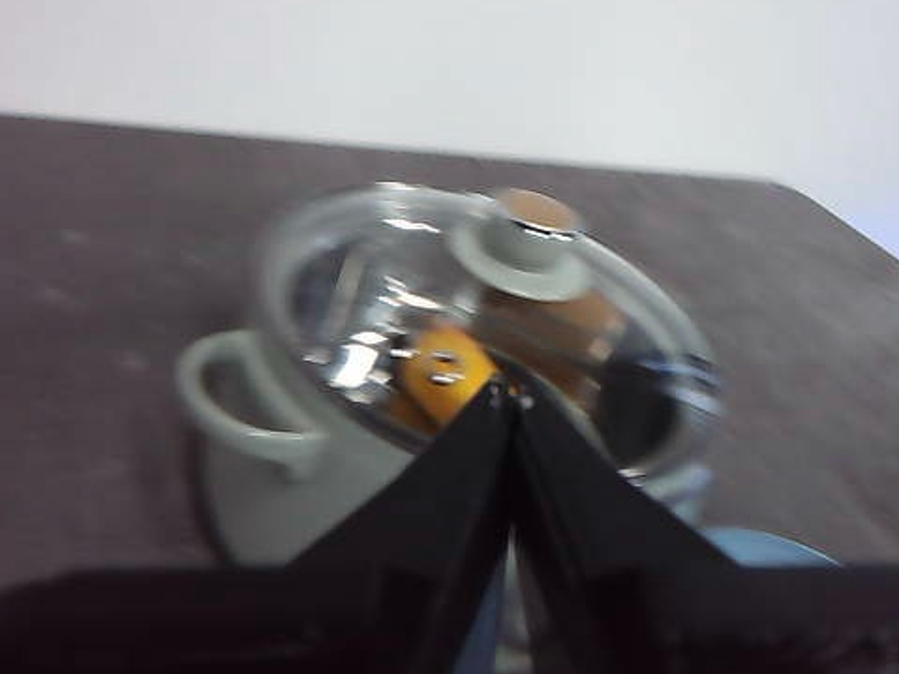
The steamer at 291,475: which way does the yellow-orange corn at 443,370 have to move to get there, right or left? left
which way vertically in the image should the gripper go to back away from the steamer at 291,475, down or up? up
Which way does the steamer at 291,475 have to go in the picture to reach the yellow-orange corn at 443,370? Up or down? up
